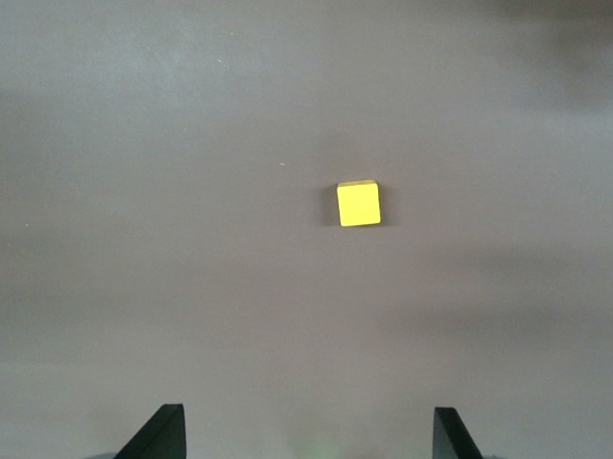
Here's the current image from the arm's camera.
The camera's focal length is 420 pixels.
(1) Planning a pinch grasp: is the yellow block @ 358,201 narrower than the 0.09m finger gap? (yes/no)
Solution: Yes
